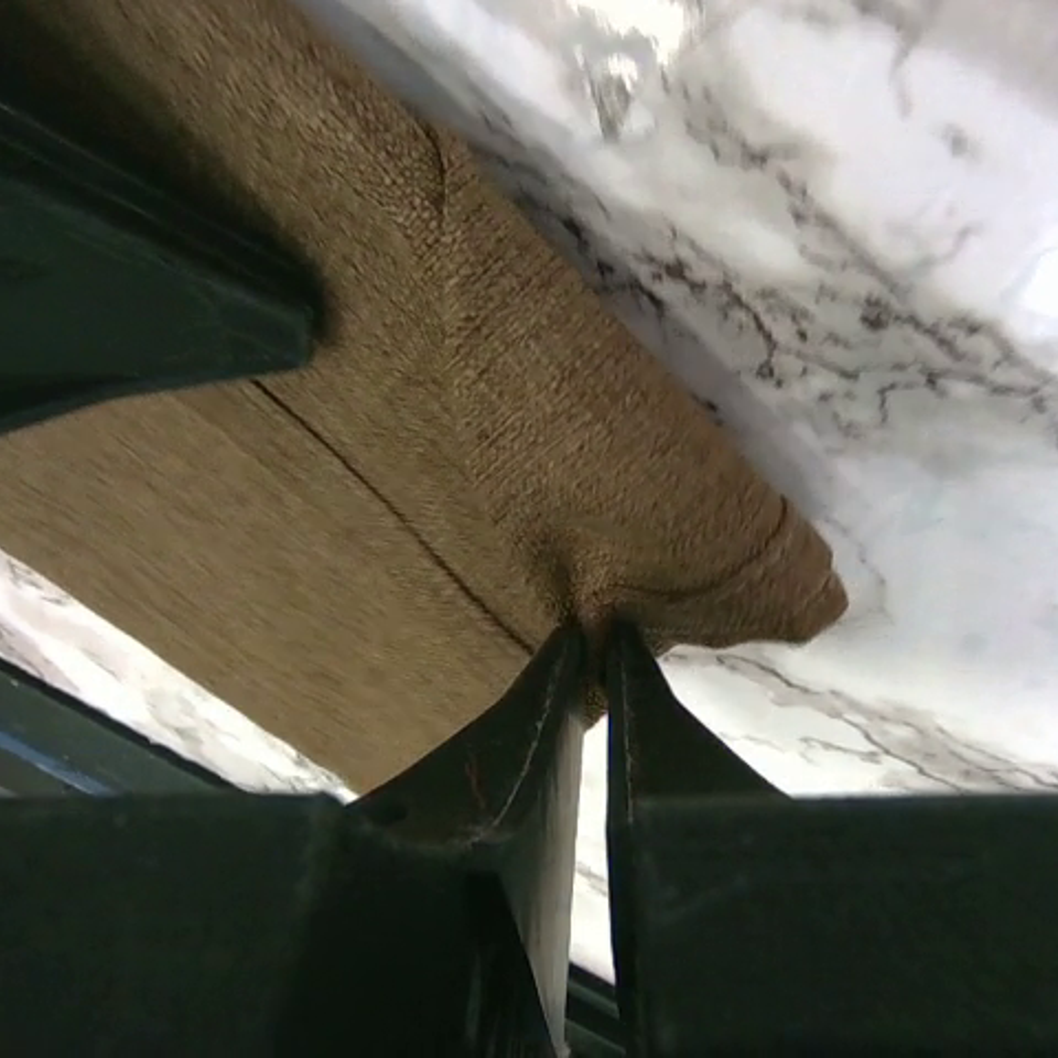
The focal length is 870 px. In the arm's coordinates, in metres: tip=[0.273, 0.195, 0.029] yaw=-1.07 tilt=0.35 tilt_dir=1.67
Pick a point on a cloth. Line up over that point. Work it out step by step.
Cloth: at (349, 541)
Going straight down, the gripper lands at: (604, 631)
Gap right in the picture ≈ -0.057 m
Gap up in the picture ≈ -0.003 m
Picture right, in the arm's axes = (cos(yaw), sin(yaw)) = (cos(-1.07), sin(-1.07)) = (0.480, -0.877)
Picture up, in the arm's axes = (-sin(yaw), cos(yaw)) = (0.877, 0.480)
Move = gap right × picture right + gap up × picture up = -0.057 × (0.480, -0.877) + (-0.003) × (0.877, 0.480) = (-0.030, 0.049) m
Target = tip + move = (0.273, 0.195) + (-0.030, 0.049) = (0.243, 0.244) m
Length of the move = √((-0.030)² + 0.049²) = 0.057 m
Lined up already (within 0.02 m)? 0.057 ≥ 0.02, so no
